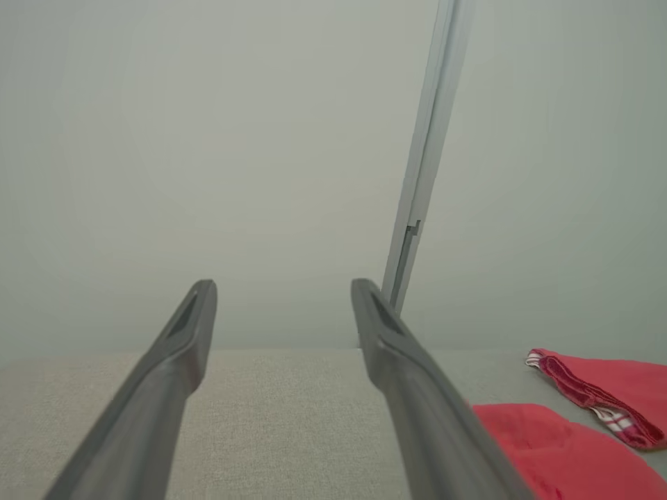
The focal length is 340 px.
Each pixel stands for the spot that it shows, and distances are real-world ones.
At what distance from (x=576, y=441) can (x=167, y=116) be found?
681 millimetres

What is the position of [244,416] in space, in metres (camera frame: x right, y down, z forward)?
(-0.091, 0.172, 0.335)

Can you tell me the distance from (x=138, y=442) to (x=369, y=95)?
681 millimetres

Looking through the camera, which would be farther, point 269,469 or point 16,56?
point 16,56

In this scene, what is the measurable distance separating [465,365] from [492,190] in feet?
1.413

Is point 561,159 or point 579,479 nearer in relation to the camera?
point 579,479

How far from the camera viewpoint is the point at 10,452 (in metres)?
0.253

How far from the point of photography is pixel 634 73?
75.5 centimetres

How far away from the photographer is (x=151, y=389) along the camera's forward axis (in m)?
0.065

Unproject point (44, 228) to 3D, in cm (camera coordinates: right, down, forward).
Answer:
(-54.2, -4.3, 57.3)

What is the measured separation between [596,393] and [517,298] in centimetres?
49.7

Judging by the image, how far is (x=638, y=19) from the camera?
716 millimetres

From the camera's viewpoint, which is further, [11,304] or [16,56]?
[11,304]

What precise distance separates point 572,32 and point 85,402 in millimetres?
997

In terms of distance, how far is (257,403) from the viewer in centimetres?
35.4

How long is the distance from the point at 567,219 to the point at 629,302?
361 mm

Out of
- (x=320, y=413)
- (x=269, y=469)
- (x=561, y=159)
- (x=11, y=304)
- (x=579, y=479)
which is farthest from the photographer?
(x=561, y=159)

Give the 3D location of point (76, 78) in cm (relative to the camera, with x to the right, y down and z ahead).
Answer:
(-42.5, -28.8, 51.8)

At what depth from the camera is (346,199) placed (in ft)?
2.299

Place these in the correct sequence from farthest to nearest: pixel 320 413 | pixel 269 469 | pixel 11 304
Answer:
pixel 11 304
pixel 320 413
pixel 269 469

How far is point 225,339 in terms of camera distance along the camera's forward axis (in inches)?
28.77

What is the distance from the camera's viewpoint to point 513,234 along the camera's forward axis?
826mm

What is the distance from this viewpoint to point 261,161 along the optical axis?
2.091 feet
